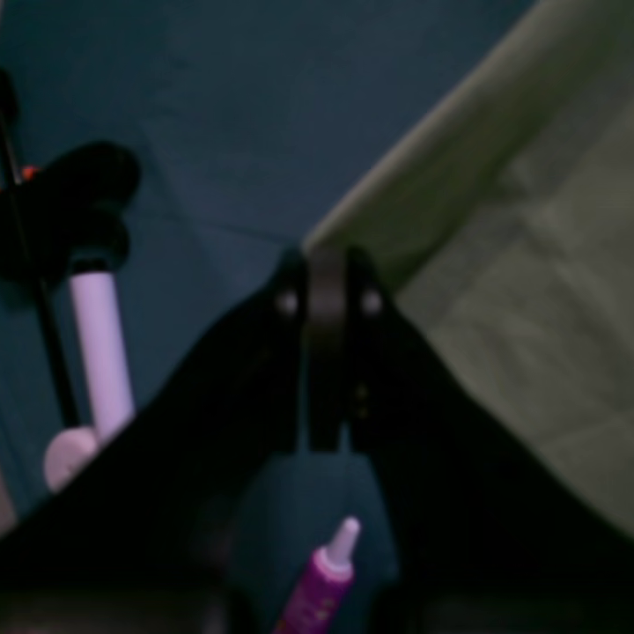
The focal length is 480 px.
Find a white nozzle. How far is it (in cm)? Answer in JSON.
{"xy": [339, 549], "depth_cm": 15.5}
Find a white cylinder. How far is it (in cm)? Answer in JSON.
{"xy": [92, 284], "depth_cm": 19.1}
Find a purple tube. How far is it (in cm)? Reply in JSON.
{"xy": [320, 591], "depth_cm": 15.2}
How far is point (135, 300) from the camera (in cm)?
20.1
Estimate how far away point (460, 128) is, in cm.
13.5
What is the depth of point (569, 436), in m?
0.132
